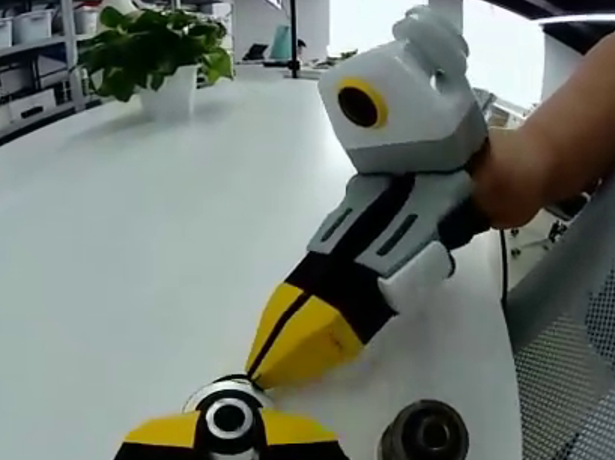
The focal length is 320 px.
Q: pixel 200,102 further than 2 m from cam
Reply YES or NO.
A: NO.
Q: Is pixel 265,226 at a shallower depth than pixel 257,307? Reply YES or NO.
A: NO.
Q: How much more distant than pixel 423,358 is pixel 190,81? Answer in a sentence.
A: That's about 0.500 m.
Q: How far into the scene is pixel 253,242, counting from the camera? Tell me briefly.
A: Somewhere near 0.255 m.
